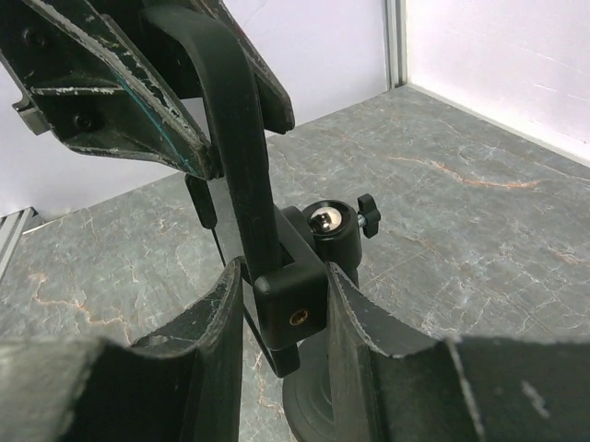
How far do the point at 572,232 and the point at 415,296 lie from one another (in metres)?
0.16

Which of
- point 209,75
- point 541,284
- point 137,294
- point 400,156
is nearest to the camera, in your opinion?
point 209,75

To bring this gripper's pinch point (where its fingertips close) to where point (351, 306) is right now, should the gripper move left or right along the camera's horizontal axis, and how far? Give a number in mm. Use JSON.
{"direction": "right", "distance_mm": 18}

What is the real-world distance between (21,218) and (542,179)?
30.14 inches

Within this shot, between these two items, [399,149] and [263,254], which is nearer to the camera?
[263,254]

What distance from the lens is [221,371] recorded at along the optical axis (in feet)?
0.28

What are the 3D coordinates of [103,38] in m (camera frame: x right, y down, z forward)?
(-0.054, -0.052, 0.102)

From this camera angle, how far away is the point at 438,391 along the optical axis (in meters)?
0.04

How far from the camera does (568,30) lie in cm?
39.4

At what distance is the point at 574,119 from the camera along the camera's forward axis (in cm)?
42.2

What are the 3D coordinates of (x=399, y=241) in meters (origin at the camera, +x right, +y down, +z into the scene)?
(0.110, 0.021, 0.374)

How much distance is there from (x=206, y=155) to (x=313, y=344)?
0.23 m

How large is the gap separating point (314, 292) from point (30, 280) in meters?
0.49

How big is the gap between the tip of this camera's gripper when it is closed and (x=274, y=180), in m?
0.38

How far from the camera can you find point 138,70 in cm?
10.3

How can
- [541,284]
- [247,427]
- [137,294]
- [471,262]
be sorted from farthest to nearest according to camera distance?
[137,294]
[471,262]
[541,284]
[247,427]

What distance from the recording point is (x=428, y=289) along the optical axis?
32.3 cm

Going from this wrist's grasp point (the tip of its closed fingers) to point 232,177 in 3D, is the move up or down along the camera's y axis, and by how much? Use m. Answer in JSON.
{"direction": "up", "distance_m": 0.033}

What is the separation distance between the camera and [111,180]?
0.65m

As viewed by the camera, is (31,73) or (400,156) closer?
(31,73)

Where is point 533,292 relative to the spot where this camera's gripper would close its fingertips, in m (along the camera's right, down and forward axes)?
(0.202, 0.038, 0.148)

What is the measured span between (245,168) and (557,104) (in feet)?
1.63

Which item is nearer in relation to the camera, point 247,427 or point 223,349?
point 223,349

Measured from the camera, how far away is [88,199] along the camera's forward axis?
65.5cm

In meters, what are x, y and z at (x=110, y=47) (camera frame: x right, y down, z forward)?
(-0.052, -0.050, 0.102)

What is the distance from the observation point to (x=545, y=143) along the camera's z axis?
443mm

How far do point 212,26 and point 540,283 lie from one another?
32.9 cm
